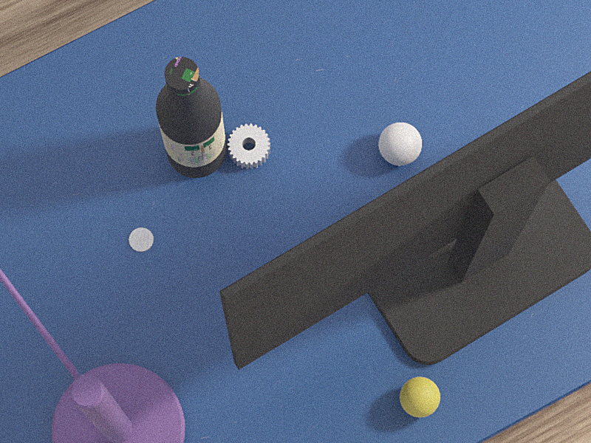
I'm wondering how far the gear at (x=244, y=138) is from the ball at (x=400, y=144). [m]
Somewhere around 0.15 m.
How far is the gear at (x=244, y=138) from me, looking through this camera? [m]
Roughly 1.64 m.
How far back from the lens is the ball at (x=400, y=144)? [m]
Around 1.62 m.
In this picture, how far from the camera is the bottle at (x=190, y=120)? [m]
Somewhere near 1.50 m.
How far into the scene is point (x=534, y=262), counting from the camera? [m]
About 1.62 m from the camera.
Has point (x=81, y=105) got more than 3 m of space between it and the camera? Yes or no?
no
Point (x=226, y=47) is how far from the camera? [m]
Its depth is about 1.69 m.
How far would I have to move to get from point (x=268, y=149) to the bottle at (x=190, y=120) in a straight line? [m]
Somewhere around 0.16 m.
